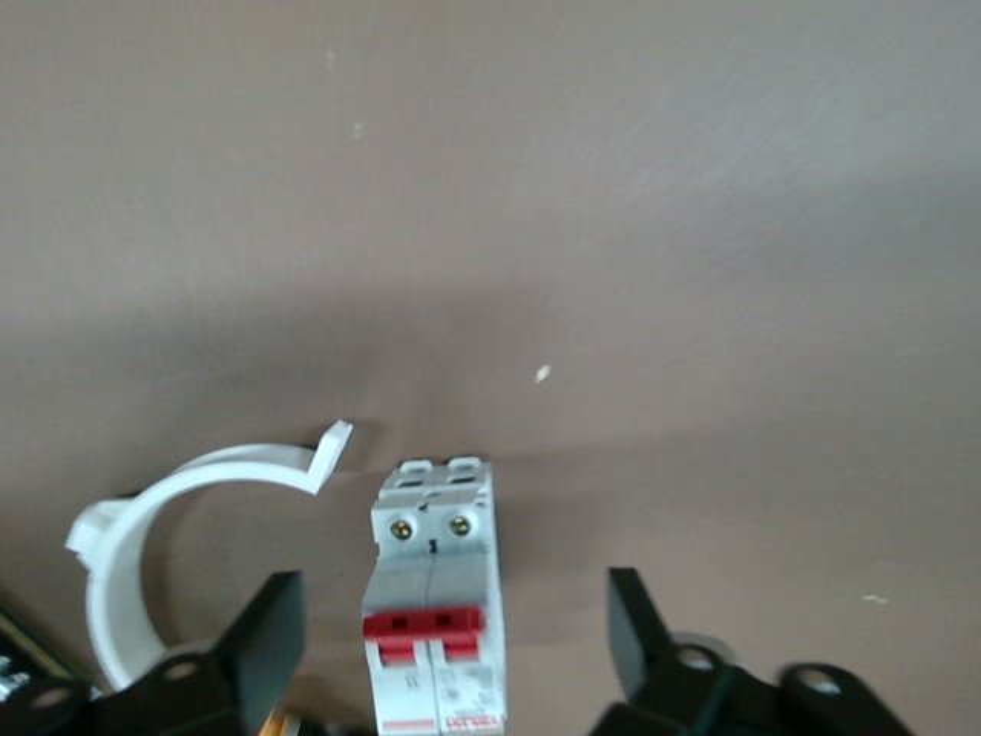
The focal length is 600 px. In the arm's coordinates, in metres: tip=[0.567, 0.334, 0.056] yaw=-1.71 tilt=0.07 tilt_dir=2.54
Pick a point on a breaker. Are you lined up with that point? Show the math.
Breaker: at (434, 606)
Going straight down, the gripper lands at: (455, 586)
Error right in the image ~ -0.005 m
Error up in the image ~ -0.002 m
Image right, in the arm's axes = (cos(yaw), sin(yaw)) = (cos(-1.71), sin(-1.71)) = (-0.139, -0.990)
Image up, in the arm's axes = (-sin(yaw), cos(yaw)) = (0.990, -0.139)
Move = error right * image right + error up * image up = -0.005 * (-0.139, -0.990) + (-0.002) * (0.990, -0.139) = (-0.001, 0.005) m
Goal = tip + move = (0.567, 0.334) + (-0.001, 0.005) = (0.566, 0.339) m
Length of the move = sqrt((-0.001)**2 + 0.005**2) = 0.005 m
Lined up (within 0.02 m)? 0.005 < 0.02, so yes
